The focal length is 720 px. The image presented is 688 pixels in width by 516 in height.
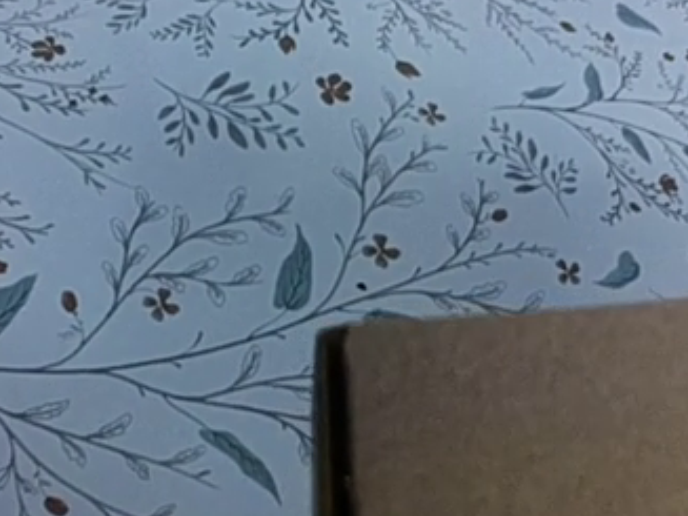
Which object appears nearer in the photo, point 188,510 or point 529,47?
point 188,510

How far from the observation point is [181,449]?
23.0 centimetres

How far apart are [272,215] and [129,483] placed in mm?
114

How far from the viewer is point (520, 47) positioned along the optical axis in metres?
0.351

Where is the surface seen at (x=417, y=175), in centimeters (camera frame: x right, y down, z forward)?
(3.1, -3.5, 30.0)

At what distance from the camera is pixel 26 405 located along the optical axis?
0.222m

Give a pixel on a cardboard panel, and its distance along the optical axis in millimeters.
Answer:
(684, 504), 50 millimeters

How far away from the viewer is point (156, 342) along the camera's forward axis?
9.59 inches

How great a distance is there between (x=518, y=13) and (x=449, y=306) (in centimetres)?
18.0

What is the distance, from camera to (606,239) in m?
0.310

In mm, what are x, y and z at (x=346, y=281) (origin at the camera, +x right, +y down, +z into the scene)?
(1, 9, 271)

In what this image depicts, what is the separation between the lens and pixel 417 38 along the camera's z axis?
13.21 inches

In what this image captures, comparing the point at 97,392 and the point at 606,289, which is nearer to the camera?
the point at 97,392

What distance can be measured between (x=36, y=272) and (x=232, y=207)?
0.258 ft

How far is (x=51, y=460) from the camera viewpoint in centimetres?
21.7

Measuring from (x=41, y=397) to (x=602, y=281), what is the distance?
230mm

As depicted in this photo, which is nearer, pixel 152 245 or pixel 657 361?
pixel 657 361

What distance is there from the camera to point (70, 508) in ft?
0.697
